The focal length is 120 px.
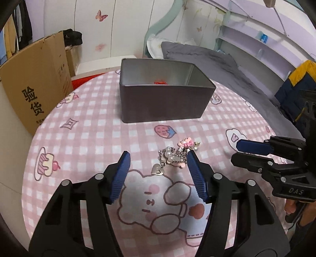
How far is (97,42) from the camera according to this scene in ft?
3.047

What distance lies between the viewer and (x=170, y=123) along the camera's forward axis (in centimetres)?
19.4

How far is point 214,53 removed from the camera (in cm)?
117.1

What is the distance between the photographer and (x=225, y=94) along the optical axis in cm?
29.8

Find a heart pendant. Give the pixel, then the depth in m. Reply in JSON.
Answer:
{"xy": [157, 169], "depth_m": 0.140}

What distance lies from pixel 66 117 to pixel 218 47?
6.801 ft

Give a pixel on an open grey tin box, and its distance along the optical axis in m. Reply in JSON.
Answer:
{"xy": [164, 103], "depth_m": 0.167}

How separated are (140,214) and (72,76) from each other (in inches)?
43.32

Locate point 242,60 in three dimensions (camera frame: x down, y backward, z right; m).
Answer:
(-0.838, -1.220, 1.147)

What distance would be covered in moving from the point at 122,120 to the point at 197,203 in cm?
15.4

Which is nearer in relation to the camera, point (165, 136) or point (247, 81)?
point (165, 136)

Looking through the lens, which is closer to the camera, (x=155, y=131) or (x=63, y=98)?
(x=155, y=131)

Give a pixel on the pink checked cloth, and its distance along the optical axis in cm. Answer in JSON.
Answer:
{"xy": [88, 128], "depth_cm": 16.1}

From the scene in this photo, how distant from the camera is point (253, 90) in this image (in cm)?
85.5

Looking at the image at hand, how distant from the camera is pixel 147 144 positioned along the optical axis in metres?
0.162

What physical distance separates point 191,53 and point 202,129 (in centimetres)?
114.8

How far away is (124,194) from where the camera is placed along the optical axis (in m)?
0.114

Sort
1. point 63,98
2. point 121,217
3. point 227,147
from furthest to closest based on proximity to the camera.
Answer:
point 63,98 → point 227,147 → point 121,217

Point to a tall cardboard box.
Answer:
(37, 89)

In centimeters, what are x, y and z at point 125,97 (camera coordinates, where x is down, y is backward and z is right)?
(-3.0, -14.5, -4.1)

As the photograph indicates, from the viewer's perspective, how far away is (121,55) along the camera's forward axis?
3.818ft

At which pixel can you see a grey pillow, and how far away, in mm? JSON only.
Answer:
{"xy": [207, 57], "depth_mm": 1112}
